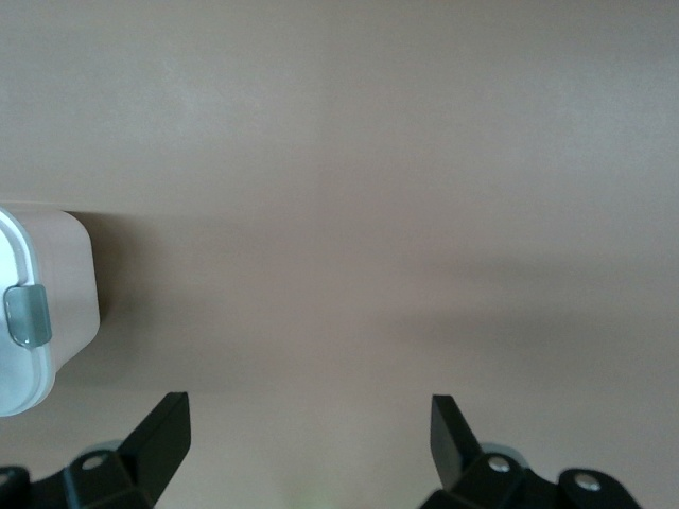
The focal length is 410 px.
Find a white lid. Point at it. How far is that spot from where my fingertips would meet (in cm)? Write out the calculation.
Where the fingertips would meet: at (315, 405), depth ≈ 16.4 cm
White lid: at (27, 370), depth ≈ 43.2 cm
Ahead = object depth - fingertip depth = 43.2 - 16.4 = 26.8 cm
Right of the fingertips ≈ -32.4 cm
Down from the fingertips ≈ 6.2 cm
Total distance = √(ahead² + right² + down²) = √(26.8² + (-32.4)² + 6.2²) = 42.5 cm
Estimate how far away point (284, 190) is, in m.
0.53
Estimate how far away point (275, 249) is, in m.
0.55
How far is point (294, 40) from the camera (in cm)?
49.4
